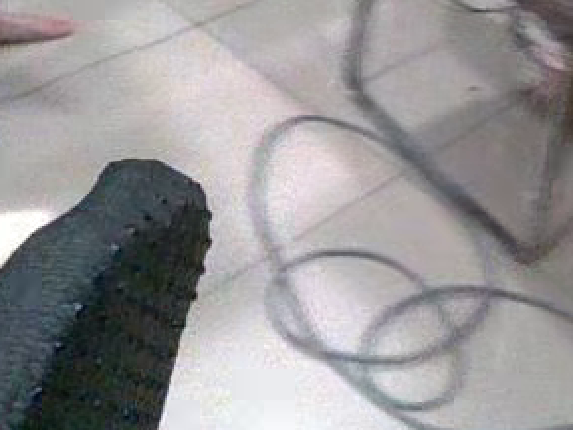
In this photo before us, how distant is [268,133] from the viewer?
119.6 centimetres

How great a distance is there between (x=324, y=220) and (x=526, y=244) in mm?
267

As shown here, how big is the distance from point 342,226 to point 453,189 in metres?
0.17

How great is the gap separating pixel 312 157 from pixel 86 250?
1.09 meters

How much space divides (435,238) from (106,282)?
1.00 meters

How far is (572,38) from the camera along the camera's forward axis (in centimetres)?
77.8

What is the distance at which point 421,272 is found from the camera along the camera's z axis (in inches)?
39.94

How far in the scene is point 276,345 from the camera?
3.128ft

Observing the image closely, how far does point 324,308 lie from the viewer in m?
0.98

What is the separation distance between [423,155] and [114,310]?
1.09 m

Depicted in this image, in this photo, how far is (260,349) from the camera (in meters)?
0.95

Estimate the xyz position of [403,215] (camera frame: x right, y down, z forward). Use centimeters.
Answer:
(15.8, 0.0, 108.1)

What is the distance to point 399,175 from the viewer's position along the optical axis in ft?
3.72

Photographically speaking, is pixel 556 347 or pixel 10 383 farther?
pixel 556 347

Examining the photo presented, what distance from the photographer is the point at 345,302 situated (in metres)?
0.99

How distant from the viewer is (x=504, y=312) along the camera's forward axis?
96.6 cm

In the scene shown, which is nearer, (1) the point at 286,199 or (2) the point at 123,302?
(2) the point at 123,302

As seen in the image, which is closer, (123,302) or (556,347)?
(123,302)

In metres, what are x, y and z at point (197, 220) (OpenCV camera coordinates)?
(-0.010, 0.000, 0.093)

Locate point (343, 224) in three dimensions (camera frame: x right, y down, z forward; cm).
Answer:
(7.7, 1.2, 107.1)

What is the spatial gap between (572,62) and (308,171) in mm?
441
